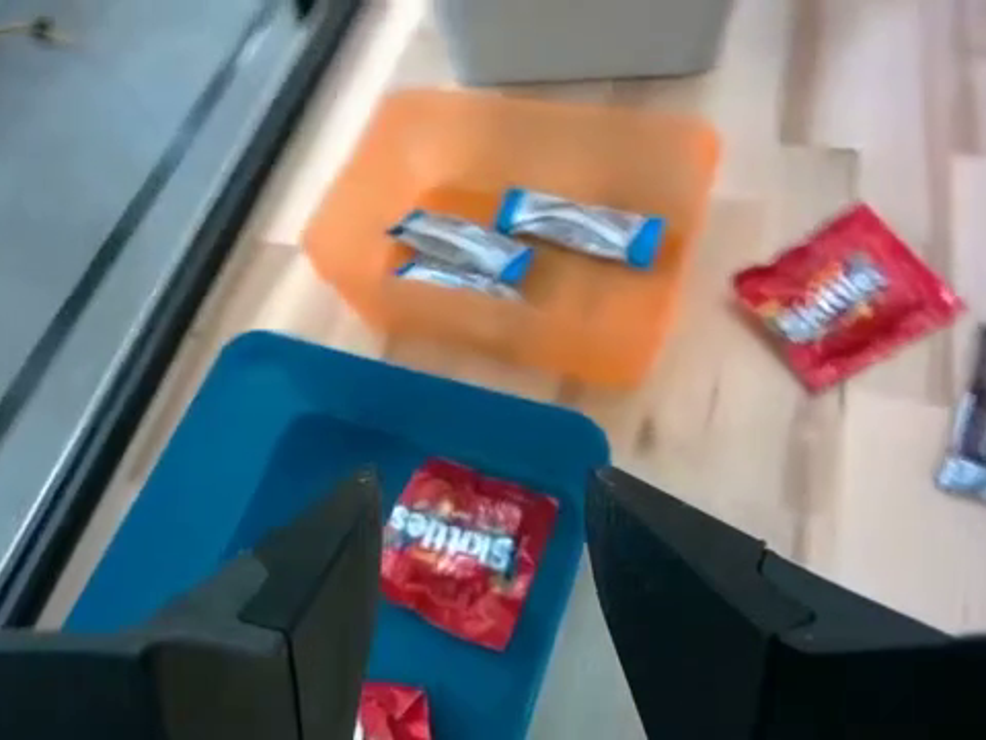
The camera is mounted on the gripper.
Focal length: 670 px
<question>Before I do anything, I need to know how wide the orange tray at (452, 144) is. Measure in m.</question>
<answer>0.135 m</answer>
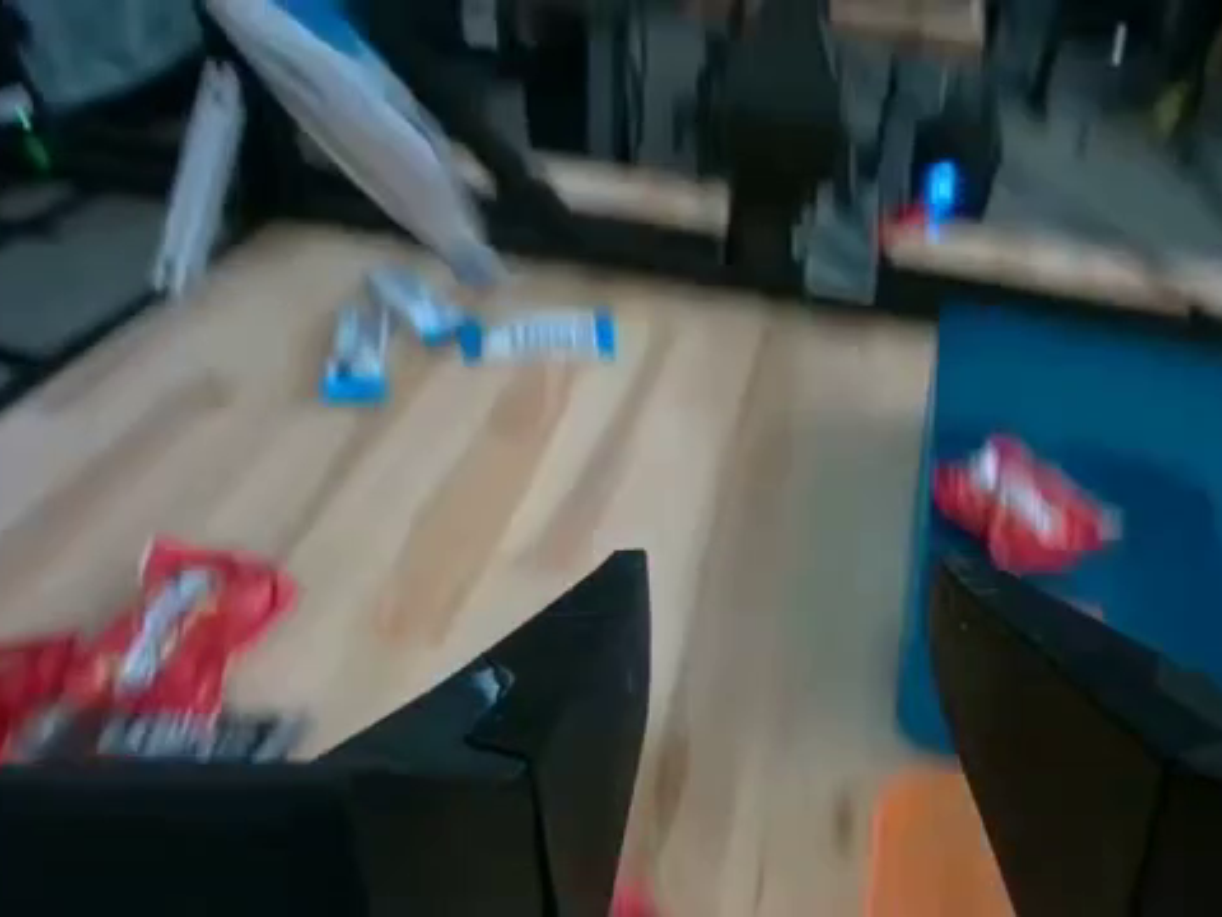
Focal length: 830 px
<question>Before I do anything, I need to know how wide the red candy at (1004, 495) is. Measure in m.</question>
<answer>0.072 m</answer>
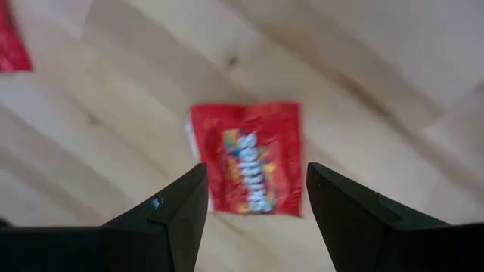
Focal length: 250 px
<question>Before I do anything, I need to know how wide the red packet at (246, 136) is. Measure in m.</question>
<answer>0.068 m</answer>
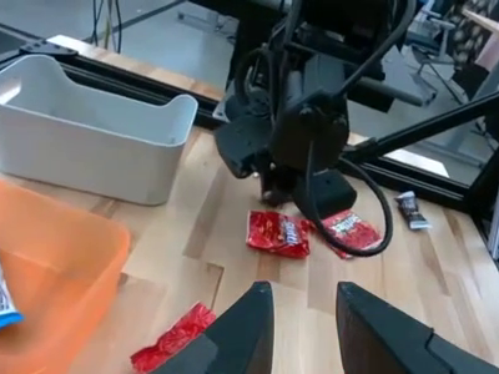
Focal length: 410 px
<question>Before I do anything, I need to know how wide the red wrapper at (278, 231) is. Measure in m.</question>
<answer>0.069 m</answer>
